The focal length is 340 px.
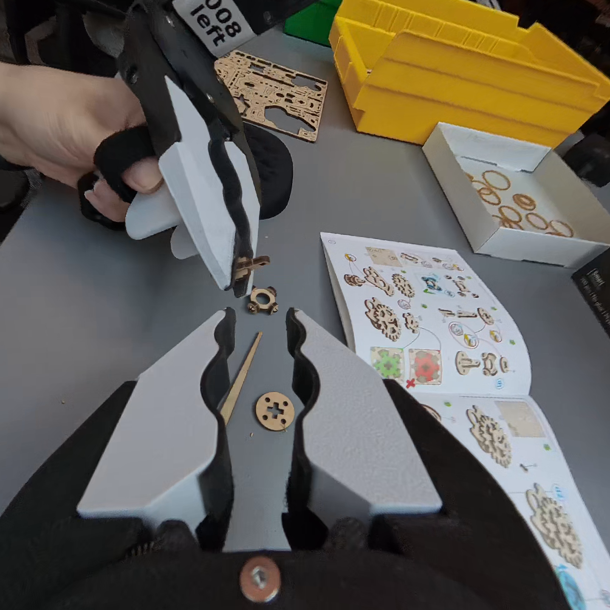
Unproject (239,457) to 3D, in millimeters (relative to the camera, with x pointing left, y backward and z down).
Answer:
(37, -179, 86)

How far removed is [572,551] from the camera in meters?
0.21

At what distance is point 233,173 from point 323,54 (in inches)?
20.47

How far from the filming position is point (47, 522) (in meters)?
0.05

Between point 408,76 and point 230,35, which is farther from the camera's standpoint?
point 408,76

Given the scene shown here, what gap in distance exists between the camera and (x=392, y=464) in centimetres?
7.0

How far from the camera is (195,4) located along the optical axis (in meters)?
0.20

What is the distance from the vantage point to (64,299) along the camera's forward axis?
0.20 metres

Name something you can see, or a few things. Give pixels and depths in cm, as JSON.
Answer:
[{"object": "open instruction booklet", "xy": [445, 374], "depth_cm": 25.0}, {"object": "thin wooden stick", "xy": [243, 374], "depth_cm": 20.7}]

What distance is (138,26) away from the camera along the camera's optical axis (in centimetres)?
16.4

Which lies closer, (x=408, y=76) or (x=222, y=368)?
(x=222, y=368)

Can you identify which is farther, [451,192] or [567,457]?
[451,192]

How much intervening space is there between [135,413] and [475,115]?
1.673ft

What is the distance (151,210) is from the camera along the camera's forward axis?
0.561ft

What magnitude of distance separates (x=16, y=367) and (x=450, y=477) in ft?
0.70

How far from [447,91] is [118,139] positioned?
390 mm

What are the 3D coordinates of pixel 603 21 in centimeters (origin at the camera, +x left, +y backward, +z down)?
(-180.3, -256.3, -171.4)

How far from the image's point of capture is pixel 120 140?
0.532 ft
